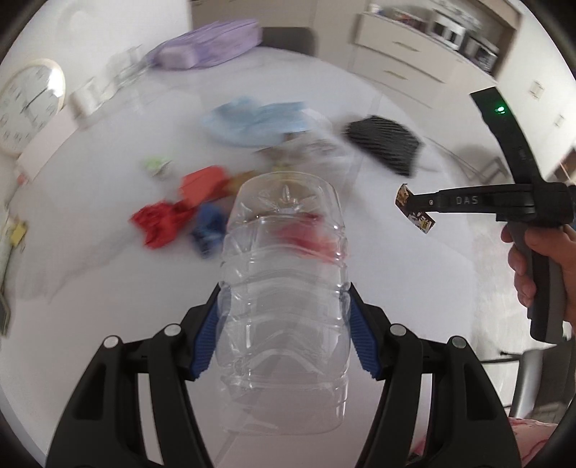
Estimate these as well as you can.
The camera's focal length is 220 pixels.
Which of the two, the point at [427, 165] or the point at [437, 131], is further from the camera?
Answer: point at [437, 131]
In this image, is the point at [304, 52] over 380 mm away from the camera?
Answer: Yep
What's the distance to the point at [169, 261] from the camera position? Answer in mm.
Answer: 216
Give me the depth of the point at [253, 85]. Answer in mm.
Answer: 396
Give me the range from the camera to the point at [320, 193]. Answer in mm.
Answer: 122
